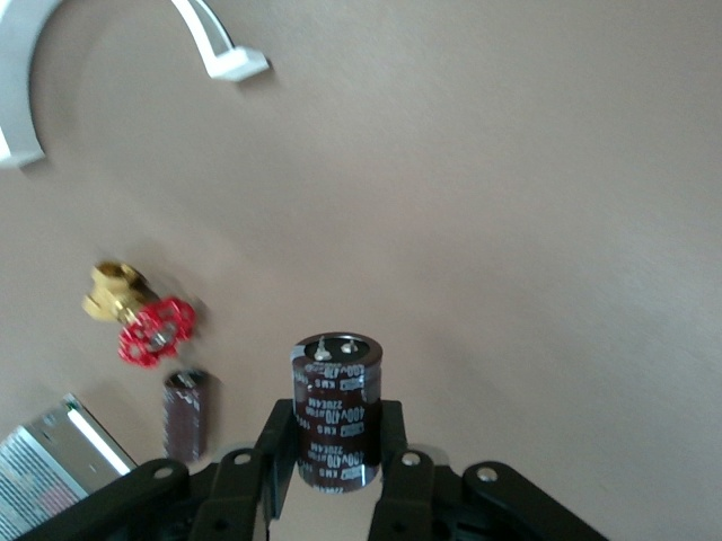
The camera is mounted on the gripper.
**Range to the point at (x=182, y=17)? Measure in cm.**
Roughly 25.5 cm from the viewpoint.

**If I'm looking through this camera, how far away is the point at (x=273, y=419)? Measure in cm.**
The point at (x=273, y=419) sits about 14.5 cm away.

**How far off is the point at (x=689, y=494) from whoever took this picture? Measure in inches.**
10.6 in, roughly.

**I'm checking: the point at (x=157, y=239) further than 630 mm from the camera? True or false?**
False

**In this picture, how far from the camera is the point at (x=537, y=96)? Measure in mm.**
Depth: 230 mm.

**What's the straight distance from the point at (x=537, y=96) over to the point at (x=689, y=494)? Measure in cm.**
Roughly 25.8 cm in a straight line.

